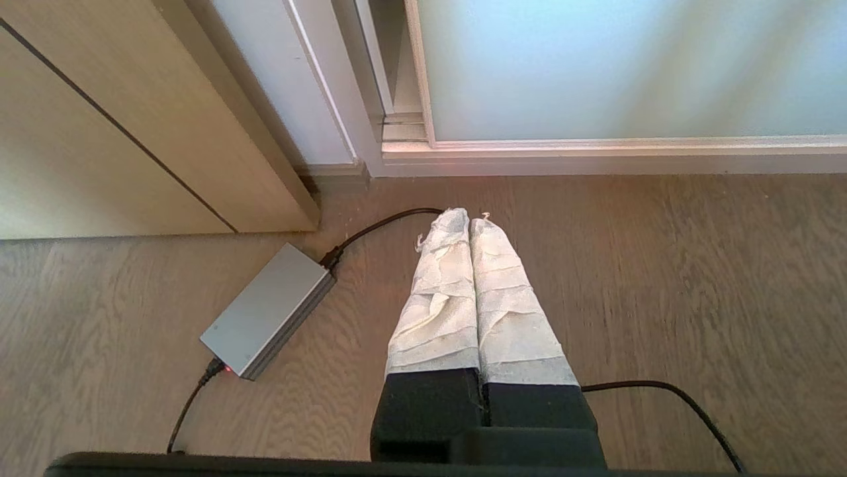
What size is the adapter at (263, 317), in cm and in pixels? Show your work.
Real size ~ 20.4 cm
Opposite edges: (224, 362), (313, 261)
Size in the image = sqrt((313 - 224)**2 + (362 - 261)**2) = 135 px
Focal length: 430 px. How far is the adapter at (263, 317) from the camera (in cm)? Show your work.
Distance = focal length * real size / size in the image = 430 * 20.4 / 135 = 65.0 cm
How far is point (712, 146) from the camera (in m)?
0.75
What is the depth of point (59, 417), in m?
0.71
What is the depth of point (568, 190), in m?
0.81
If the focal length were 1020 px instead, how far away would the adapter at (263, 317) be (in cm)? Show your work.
Distance = focal length * real size / size in the image = 1020 * 20.4 / 135 = 154.1 cm
